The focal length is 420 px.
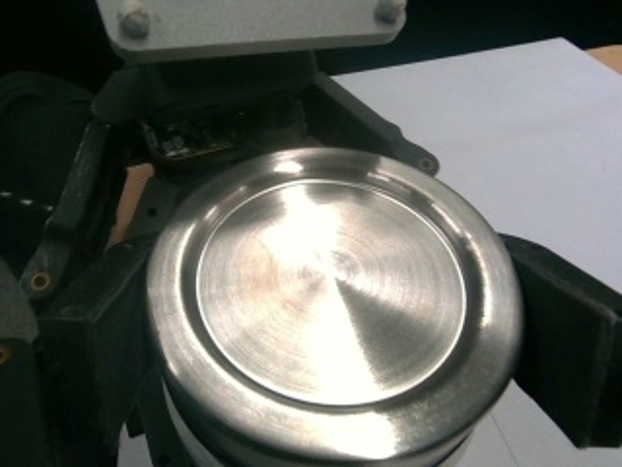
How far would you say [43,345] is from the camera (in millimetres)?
58

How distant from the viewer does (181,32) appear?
0.08 meters

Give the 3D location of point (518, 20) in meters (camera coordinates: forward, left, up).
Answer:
(0.805, -0.383, 0.396)

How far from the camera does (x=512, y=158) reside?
0.37 m

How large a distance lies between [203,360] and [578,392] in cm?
6.1

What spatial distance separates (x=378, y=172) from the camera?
0.302 ft

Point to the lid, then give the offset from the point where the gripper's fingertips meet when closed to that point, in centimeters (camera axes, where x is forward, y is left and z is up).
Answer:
(329, 283), offset (-3.6, -0.2, -0.3)

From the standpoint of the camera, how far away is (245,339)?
0.07 metres

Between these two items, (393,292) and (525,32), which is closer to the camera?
(393,292)

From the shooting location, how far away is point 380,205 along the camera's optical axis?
0.09 m

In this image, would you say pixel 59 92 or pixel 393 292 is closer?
pixel 393 292

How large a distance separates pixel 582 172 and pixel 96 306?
1.305ft

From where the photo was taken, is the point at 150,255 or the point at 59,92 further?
the point at 59,92

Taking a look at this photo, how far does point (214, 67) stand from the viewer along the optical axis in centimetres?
10.5

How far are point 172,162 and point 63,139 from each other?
0.13m

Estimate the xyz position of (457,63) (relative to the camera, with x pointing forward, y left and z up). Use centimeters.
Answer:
(48.7, -16.5, 19.2)

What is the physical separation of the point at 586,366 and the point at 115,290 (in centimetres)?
7.6

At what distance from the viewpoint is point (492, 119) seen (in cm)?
41.2
